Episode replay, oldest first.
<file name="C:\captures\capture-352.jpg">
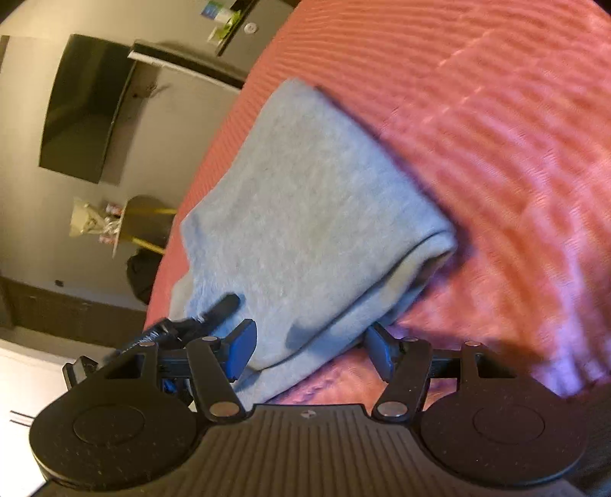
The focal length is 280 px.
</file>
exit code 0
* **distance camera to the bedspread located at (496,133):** 0.11 m
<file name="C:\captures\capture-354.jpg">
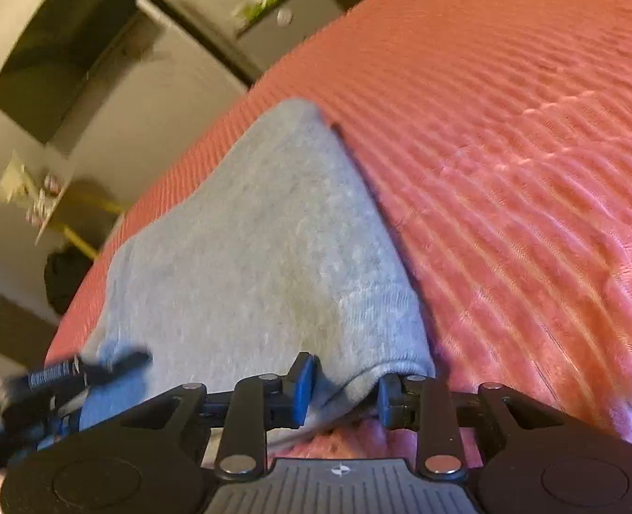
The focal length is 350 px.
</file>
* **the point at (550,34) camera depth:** 0.19 m
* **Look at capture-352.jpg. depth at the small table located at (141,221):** 1.95 m
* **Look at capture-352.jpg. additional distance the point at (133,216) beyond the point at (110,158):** 0.31 m
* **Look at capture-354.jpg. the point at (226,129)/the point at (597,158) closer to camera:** the point at (597,158)
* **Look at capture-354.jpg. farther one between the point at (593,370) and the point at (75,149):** the point at (75,149)
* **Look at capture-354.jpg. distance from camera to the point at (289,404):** 0.09 m
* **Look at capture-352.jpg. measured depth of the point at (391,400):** 0.06 m
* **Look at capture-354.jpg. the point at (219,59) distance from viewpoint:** 1.36 m
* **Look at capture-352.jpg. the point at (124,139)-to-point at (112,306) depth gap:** 0.86 m
